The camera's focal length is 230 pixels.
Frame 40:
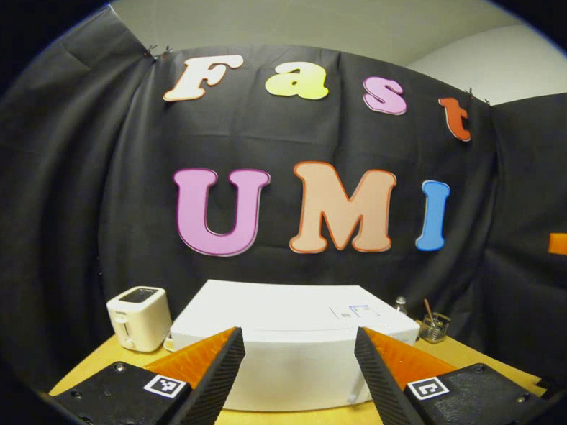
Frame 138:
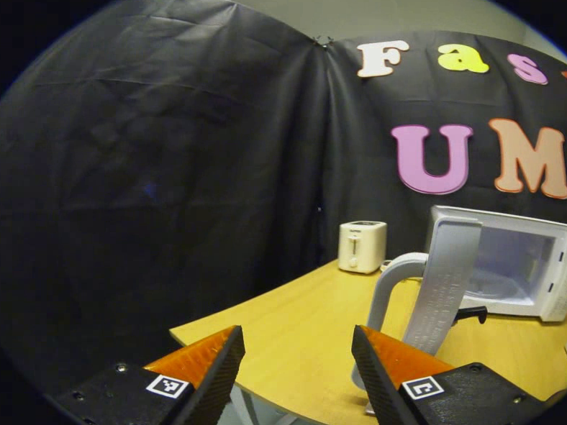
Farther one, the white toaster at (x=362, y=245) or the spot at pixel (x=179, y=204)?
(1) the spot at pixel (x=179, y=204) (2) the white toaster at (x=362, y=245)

(2)

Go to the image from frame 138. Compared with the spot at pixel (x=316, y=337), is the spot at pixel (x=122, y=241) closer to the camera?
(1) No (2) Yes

(1)

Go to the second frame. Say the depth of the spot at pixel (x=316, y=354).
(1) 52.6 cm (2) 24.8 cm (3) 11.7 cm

(2)

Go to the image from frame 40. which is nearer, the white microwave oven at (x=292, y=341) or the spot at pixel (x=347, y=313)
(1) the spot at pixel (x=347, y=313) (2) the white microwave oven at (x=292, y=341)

(2)

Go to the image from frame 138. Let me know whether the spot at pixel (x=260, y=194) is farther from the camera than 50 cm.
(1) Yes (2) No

(1)

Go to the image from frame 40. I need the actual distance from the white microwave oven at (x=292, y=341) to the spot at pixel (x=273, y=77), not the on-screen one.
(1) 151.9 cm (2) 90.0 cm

(2)

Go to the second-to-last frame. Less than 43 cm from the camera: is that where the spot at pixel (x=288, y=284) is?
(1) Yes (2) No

(2)

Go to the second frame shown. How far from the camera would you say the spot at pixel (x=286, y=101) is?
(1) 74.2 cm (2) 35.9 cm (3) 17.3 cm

(1)

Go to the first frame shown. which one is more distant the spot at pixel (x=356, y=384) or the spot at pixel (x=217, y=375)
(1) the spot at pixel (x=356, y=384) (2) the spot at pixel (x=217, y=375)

(1)

